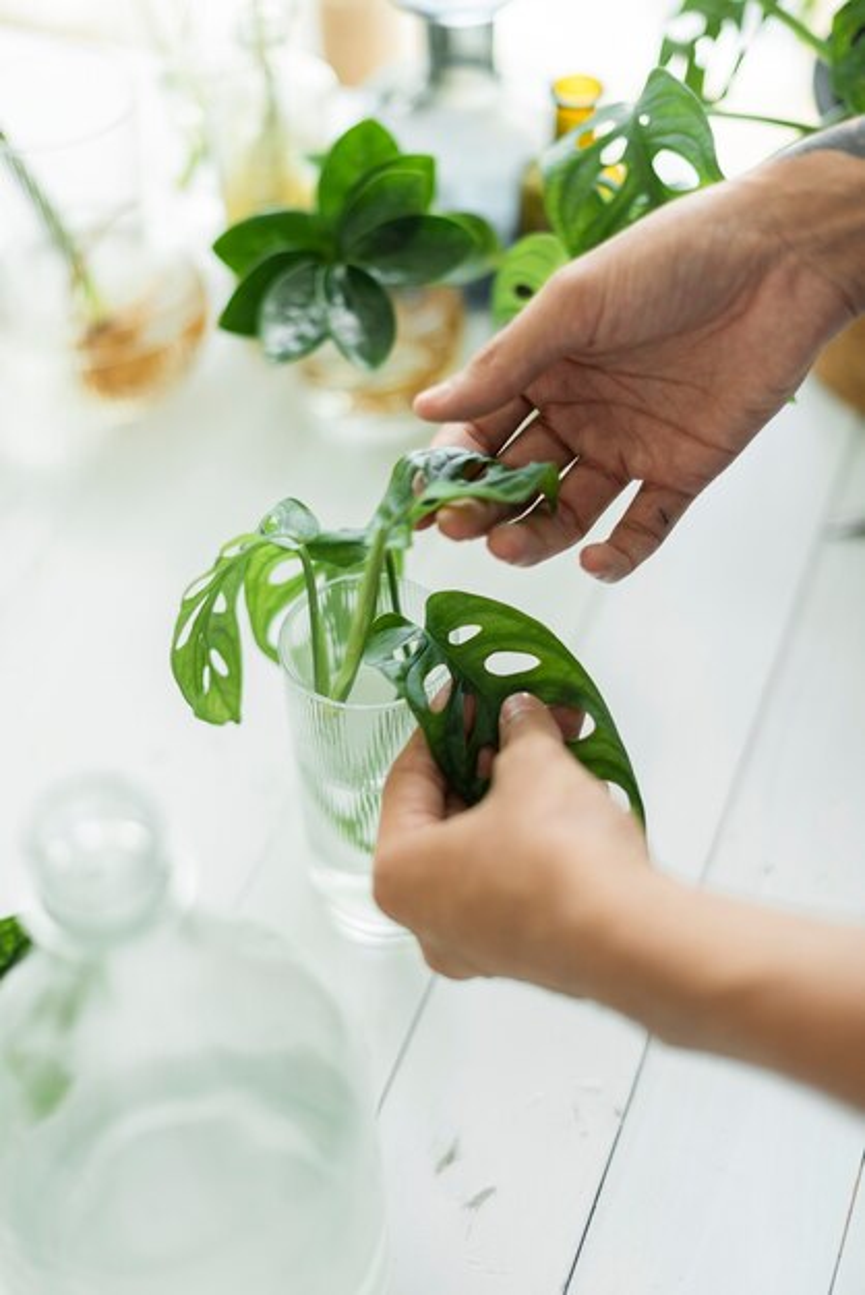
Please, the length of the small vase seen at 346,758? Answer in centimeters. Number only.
14.6
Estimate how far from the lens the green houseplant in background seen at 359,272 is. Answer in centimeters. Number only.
112.2
